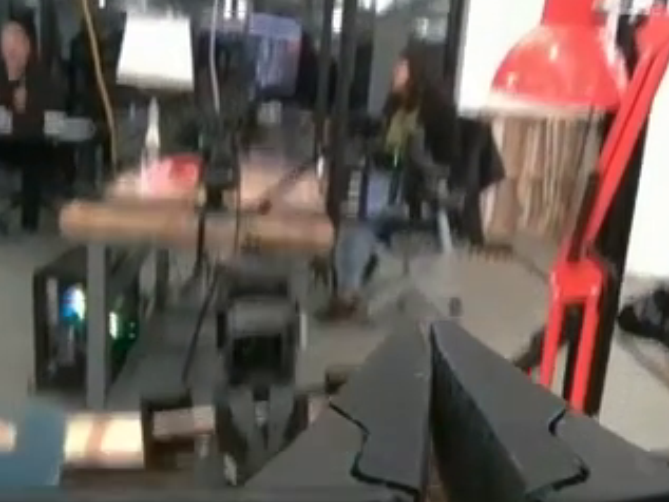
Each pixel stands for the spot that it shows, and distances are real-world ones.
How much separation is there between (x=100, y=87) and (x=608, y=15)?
3.74 m

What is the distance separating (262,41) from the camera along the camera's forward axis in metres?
3.30

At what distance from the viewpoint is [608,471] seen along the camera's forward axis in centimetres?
6.0

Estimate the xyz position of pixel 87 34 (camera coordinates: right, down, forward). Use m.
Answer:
(-1.466, -1.291, 4.092)

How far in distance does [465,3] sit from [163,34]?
254.6 cm

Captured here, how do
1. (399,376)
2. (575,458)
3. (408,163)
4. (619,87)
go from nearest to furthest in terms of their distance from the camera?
(575,458) < (399,376) < (619,87) < (408,163)

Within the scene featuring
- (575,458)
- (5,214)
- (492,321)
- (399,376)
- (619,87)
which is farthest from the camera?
(5,214)

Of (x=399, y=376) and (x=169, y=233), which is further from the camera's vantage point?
(x=169, y=233)

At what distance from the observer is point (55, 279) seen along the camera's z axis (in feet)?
7.85

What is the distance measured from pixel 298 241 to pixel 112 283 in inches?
25.45

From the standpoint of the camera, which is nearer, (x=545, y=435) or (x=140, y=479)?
(x=545, y=435)

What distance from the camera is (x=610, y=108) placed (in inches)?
22.22

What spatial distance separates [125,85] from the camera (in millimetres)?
2292

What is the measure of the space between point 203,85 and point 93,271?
0.81 m

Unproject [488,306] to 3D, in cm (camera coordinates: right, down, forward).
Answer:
(77.6, 27.9, 340.9)

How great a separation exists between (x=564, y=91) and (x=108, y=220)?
1.56 meters

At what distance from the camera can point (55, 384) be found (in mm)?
2448

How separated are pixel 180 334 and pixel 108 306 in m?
0.62

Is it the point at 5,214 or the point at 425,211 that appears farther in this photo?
the point at 5,214

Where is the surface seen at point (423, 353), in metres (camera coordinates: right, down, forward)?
(0.012, 0.014, 0.091)

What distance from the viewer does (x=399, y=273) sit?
356.7cm

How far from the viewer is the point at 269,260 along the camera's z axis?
0.64m

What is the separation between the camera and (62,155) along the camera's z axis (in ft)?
12.40
